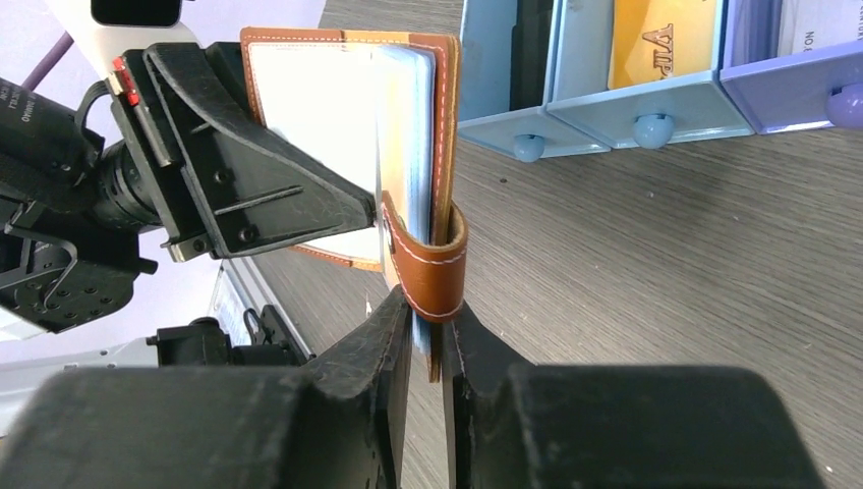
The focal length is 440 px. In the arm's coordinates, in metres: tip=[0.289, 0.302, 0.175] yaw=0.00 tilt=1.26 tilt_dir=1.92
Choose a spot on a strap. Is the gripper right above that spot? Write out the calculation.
Strap: pixel (429, 265)
Going straight down, the gripper lands at: (626, 318)
Offset right in the picture ~ 0.034 m (measured parallel to the ground, though from here the point appears left of the landing spot)
Offset up in the picture ~ 0.002 m
Picture right, in the arm's axes = (cos(yaw), sin(yaw)) = (cos(0.00), sin(0.00)) = (1.000, 0.000)
Picture up, in the arm's axes = (-sin(yaw), cos(yaw)) = (0.000, 1.000)
Move = offset right * picture right + offset up * picture up = 0.034 * (1.000, 0.000) + 0.002 * (0.000, 1.000) = (0.034, 0.002) m
Target = tip + move = (0.289, 0.302) + (0.034, 0.002) = (0.323, 0.304) m
Distance to move = sqrt(0.034**2 + 0.002**2) = 0.034 m
Lined up (within 0.02 m)? 0.034 >= 0.02, so no
